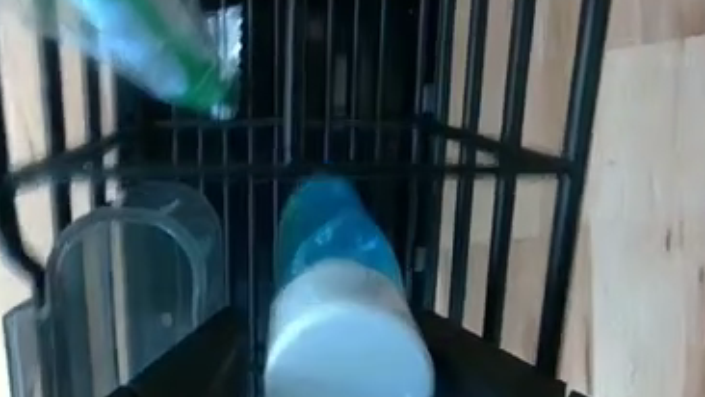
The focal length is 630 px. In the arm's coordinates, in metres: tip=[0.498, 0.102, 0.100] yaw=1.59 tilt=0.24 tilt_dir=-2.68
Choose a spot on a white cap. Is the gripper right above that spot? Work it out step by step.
White cap: pixel (349, 384)
Going straight down, the gripper lands at: (329, 347)
Error right in the picture ≈ 0.003 m
Error up in the picture ≈ 0.005 m (as if seen from straight overhead; perspective puts the point's pixel below the landing spot)
Picture right, in the arm's axes = (cos(yaw), sin(yaw)) = (cos(1.59), sin(1.59)) = (-0.019, 1.000)
Picture up, in the arm's axes = (-sin(yaw), cos(yaw)) = (-1.000, -0.019)
Move = error right × picture right + error up × picture up = 0.003 × (-0.019, 1.000) + 0.005 × (-1.000, -0.019) = (-0.005, 0.003) m
New position = tip + move = (0.498, 0.102) + (-0.005, 0.003) = (0.493, 0.105) m
Distance to move = √((-0.005)² + 0.003²) = 0.006 m
Lined up (within 0.02 m)? 0.006 < 0.02, so yes
